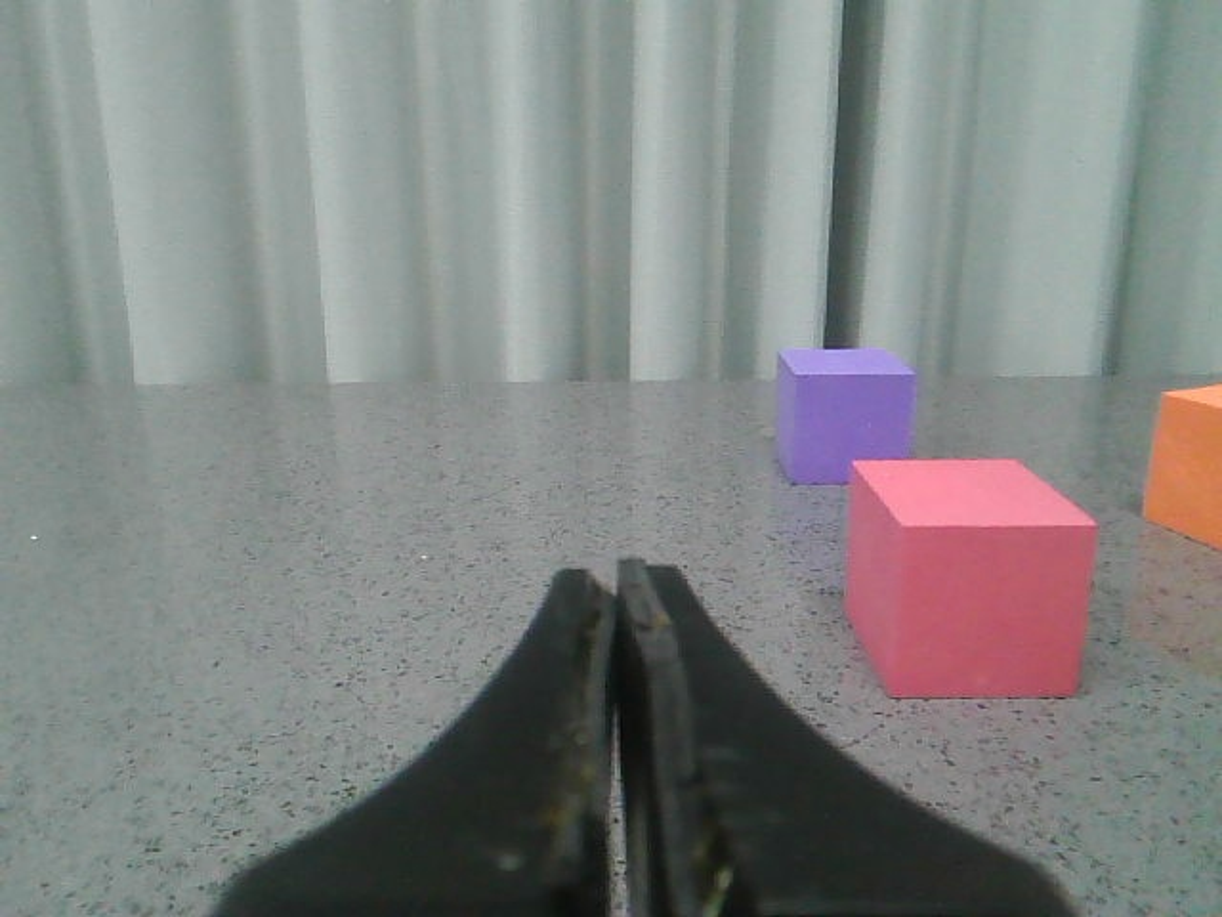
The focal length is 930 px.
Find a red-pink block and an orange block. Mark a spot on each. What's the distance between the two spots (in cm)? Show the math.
Red-pink block: at (969, 554), depth ≈ 29.1 cm
Orange block: at (1186, 457), depth ≈ 42.3 cm
Gap across the image ≈ 14.9 cm
Depth gap = 42.3 − 29.1 = 13.2 cm
Total distance = √(gap across the image² + depth gap²) = √(14.9² + 13.2²) = 19.9 cm
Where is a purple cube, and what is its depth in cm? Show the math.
Position in the image: (846, 402)
Opposite edges: (845, 350), (845, 482)
Apparent span = 482 − 350 = 132 px
Actual span ≈ 7.3 cm
Depth = focal length × actual span / apparent span = 930 × 7.3 / 132 = 51.4 cm
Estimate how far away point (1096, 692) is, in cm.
30.8
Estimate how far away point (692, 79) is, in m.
0.67
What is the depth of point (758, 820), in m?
0.06
